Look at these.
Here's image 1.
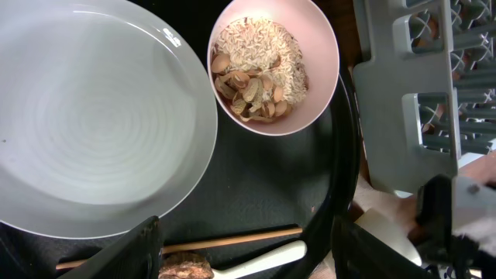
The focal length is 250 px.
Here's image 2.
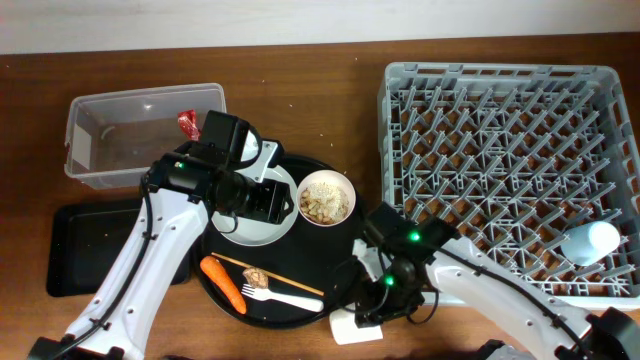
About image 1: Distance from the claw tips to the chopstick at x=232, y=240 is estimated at 7.4 inches.
